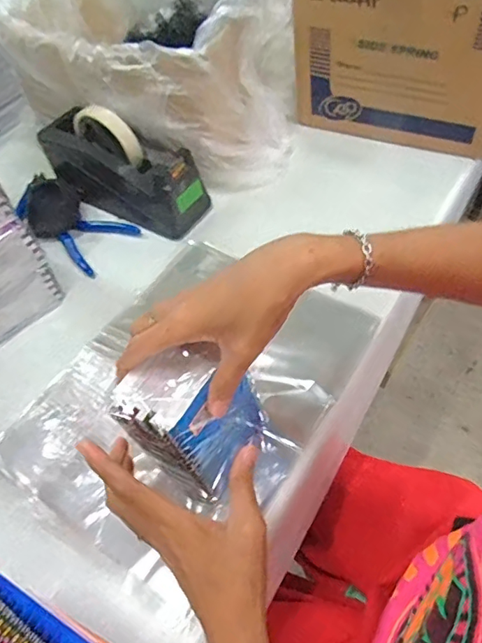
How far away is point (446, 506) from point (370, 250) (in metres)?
0.384

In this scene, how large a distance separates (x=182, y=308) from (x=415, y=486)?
410 millimetres

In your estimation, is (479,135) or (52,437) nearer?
(52,437)

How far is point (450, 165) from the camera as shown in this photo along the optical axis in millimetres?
661

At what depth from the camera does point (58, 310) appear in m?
0.585

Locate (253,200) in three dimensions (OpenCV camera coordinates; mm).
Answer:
(18, -157, 658)

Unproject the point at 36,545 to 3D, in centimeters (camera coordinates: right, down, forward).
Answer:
(-16.5, 18.4, 42.5)

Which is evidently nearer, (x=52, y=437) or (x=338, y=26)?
(x=52, y=437)

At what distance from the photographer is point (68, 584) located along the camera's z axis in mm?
408

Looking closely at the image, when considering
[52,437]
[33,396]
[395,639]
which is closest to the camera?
[395,639]

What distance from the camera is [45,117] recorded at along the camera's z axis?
712 millimetres

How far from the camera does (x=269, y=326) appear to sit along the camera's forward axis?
32.9 cm

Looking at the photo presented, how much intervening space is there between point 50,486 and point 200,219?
0.348 m

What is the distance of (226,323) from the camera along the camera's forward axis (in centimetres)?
33.7

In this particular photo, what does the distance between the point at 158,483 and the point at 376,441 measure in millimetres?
911

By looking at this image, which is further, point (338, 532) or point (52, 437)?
point (338, 532)

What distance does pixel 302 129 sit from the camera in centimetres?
71.1

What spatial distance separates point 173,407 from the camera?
35.3 centimetres

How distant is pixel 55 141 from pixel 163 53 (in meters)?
0.174

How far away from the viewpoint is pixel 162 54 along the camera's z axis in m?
0.561

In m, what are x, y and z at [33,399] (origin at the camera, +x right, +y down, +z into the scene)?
(-0.204, 0.079, 0.524)

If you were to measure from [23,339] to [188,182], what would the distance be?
254 mm

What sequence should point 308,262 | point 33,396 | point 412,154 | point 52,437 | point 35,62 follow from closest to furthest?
point 308,262 < point 52,437 < point 33,396 < point 35,62 < point 412,154
